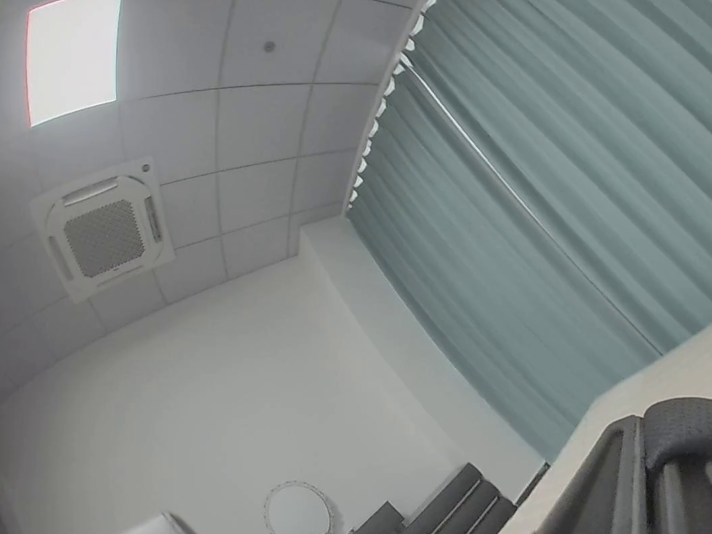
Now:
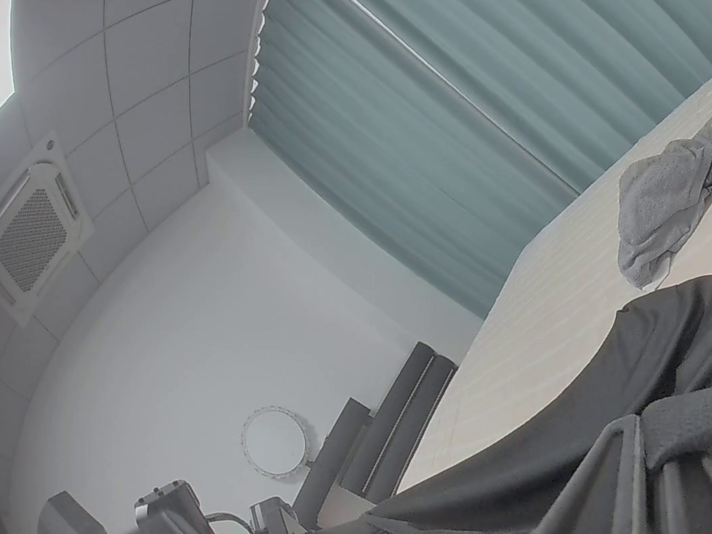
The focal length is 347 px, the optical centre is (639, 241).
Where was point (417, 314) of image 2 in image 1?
[472, 435]
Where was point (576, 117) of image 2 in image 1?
[663, 276]
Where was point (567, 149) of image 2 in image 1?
[650, 305]
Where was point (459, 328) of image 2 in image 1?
[513, 458]
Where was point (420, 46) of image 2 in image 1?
[519, 187]
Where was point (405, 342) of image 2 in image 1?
[454, 459]
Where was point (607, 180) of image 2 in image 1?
[696, 350]
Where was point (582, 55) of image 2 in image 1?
[673, 217]
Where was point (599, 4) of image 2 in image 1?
[693, 169]
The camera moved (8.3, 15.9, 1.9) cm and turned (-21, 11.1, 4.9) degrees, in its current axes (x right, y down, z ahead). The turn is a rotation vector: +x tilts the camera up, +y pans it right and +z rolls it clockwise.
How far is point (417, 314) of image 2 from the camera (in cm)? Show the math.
Match in image 1: (472, 435)
Lens distortion: too large to triangulate
Depth ≈ 242.4 cm
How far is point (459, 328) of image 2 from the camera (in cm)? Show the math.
Match in image 1: (513, 458)
Lens distortion: too large to triangulate
Depth ≈ 262.9 cm
